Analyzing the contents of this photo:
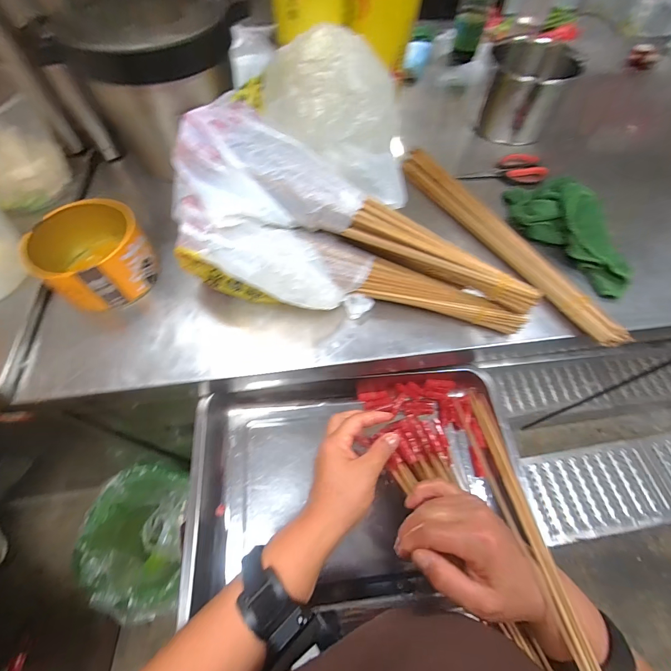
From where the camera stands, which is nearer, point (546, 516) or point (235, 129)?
point (235, 129)

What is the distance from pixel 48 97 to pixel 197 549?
2.190ft

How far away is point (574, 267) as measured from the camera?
0.46m

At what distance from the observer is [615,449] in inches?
46.54

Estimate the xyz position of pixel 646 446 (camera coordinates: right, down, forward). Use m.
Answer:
(1.134, 0.404, 1.190)

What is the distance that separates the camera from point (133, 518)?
79.6 cm

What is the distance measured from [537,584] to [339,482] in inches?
6.89

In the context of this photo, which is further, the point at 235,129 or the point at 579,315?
the point at 579,315

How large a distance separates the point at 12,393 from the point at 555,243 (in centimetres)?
70.2

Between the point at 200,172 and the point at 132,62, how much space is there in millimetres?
230

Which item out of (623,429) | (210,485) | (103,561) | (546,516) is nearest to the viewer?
(210,485)

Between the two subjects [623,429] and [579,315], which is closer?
[579,315]

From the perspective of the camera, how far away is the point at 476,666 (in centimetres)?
21.7

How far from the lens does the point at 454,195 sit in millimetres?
491

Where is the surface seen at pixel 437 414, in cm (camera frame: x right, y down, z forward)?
(14.3, 11.2, 46.1)

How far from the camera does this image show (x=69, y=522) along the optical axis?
96.0 cm

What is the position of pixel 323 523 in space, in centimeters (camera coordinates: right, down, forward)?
(-1.0, 16.0, 27.9)

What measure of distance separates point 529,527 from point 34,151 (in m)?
0.78

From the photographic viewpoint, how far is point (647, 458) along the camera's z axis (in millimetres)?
1175

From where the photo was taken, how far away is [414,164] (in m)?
0.54

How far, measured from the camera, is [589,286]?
0.44 metres

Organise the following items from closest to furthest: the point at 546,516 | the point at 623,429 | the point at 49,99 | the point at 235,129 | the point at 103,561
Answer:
the point at 235,129, the point at 49,99, the point at 103,561, the point at 546,516, the point at 623,429

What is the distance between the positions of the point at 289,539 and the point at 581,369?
0.69m
